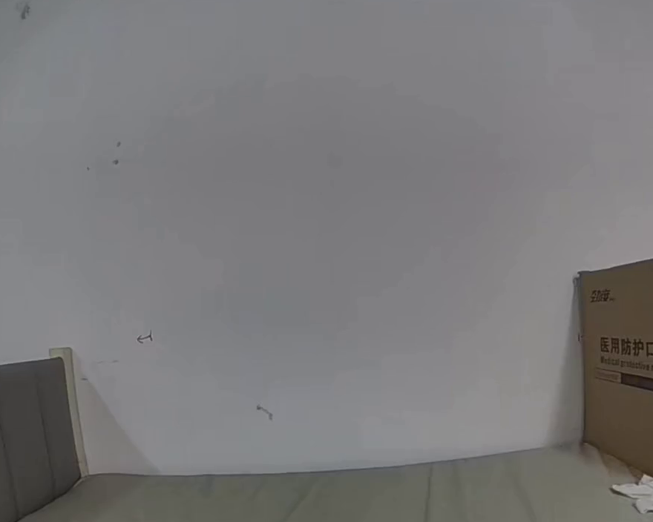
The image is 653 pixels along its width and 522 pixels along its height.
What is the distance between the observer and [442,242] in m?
1.128

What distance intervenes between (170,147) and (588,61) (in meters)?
1.403

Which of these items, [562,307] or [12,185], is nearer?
[562,307]

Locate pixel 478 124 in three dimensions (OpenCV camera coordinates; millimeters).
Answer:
(444, -419, 1175)

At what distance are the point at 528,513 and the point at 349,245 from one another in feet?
2.564

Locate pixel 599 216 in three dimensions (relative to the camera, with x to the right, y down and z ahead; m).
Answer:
(0.828, -0.167, 1.124)

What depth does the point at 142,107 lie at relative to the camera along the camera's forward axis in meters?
1.224

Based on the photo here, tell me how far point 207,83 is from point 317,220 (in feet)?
1.873

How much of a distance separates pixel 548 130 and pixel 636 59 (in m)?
0.591

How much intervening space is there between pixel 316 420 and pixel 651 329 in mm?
874

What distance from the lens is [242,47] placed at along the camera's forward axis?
124.2 cm

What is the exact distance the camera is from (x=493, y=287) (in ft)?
3.628

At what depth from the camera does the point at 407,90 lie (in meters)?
1.197

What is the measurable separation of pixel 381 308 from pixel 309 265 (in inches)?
8.73

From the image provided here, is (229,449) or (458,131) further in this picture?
(458,131)

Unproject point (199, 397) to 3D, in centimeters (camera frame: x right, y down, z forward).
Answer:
(-35.3, 36.9, 108.5)

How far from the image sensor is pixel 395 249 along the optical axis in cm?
112.9

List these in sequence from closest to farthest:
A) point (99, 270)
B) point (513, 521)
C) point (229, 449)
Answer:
point (513, 521)
point (229, 449)
point (99, 270)

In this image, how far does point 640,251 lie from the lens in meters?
1.106

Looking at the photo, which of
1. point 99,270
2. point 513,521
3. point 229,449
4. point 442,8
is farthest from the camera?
point 442,8

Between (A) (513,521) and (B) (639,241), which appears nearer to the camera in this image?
(A) (513,521)

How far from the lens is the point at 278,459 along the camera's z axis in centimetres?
105.0

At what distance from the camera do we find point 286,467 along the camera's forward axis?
1046mm
